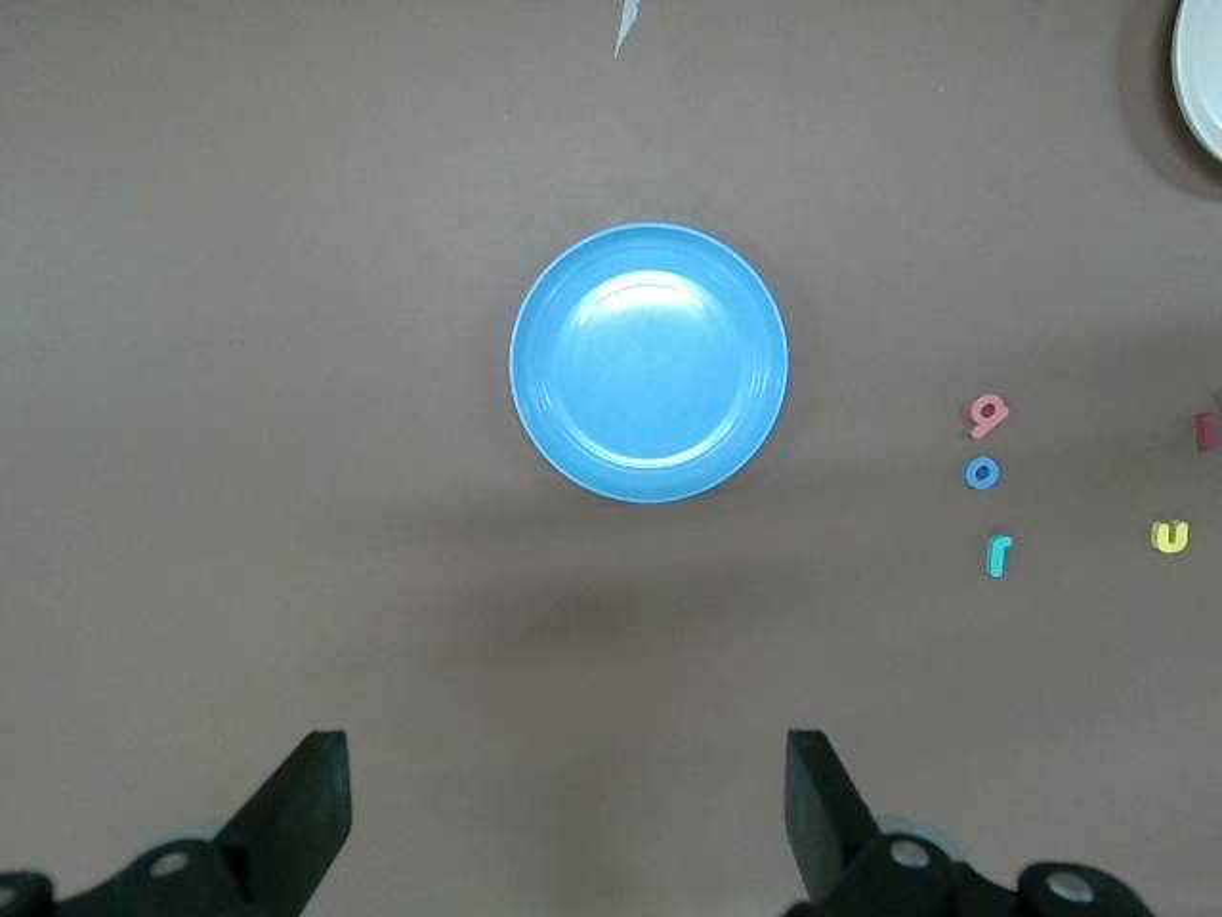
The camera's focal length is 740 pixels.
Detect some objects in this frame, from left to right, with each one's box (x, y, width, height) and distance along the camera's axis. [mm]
1. blue plate: [510, 224, 279, 278]; 545 mm
2. blue letter o: [964, 457, 37, 34]; 565 mm
3. yellow letter u: [1151, 520, 39, 34]; 569 mm

